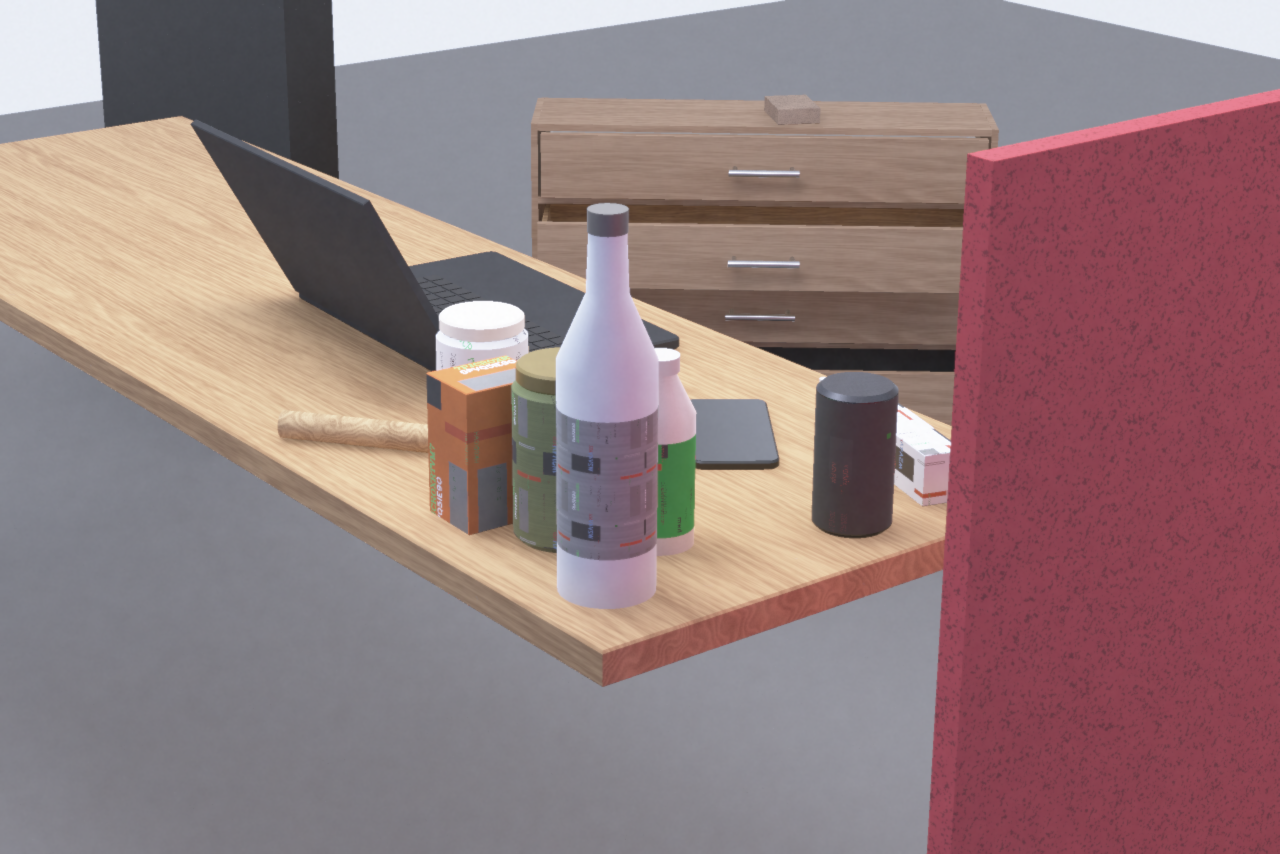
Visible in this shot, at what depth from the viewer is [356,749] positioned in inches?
121.43

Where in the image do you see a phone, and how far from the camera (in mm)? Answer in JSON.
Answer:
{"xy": [734, 435], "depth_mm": 2119}

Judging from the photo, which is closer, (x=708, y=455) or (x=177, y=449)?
(x=708, y=455)

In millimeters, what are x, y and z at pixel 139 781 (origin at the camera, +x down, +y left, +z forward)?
(445, 628, 3002)

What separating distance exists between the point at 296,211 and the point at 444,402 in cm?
45.4

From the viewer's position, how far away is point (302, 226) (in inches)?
91.00

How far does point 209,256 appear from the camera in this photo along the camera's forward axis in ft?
8.68

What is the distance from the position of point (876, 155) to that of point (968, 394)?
2424mm

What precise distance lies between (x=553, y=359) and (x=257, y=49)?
2.17m

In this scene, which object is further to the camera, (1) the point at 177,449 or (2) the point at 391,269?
(1) the point at 177,449

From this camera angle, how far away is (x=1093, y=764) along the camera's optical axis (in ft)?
4.99

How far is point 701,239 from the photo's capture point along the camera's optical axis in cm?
369.2

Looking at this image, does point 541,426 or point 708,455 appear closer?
point 541,426

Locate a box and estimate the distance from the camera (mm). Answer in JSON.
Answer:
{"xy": [471, 444], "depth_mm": 1901}

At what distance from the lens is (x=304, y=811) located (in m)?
2.94

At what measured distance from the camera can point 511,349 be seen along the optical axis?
7.023 feet

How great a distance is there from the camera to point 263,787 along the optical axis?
2991mm

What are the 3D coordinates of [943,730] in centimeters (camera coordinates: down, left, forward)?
(18.2, -18.2, 143.5)

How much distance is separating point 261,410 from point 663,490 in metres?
0.49
